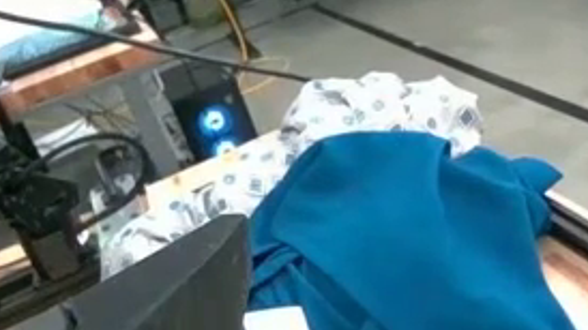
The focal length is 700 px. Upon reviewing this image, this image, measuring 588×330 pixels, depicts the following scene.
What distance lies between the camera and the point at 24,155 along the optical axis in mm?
695

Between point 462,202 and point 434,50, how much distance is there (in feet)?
10.45

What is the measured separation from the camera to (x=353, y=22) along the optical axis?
447.8 cm

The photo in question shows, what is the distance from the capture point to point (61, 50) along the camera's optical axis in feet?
5.67

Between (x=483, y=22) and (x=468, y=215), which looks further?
(x=483, y=22)

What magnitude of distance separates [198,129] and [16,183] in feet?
5.98

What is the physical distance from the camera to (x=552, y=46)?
3.10 m

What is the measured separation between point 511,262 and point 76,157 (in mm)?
481

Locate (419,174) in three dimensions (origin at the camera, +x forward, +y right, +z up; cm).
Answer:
(50.8, 9.3, -0.7)

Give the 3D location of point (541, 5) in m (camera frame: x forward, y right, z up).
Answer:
(3.618, 1.345, 0.869)

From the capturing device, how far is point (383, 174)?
0.53 meters

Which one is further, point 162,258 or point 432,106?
point 432,106

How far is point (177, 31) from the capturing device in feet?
16.00

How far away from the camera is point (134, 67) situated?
1663 mm

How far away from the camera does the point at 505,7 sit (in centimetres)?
376.9

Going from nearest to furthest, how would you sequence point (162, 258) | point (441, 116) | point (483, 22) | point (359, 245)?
point (162, 258) → point (359, 245) → point (441, 116) → point (483, 22)

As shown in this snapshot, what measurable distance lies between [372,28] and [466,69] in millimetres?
1173

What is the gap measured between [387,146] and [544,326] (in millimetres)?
183

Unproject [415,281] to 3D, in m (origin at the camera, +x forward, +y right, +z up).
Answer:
(0.454, 0.080, -0.076)

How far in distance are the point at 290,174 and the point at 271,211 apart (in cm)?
3.4

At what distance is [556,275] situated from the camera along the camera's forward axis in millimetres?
500

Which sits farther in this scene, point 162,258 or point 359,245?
point 359,245

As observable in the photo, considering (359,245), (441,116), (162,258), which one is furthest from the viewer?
(441,116)
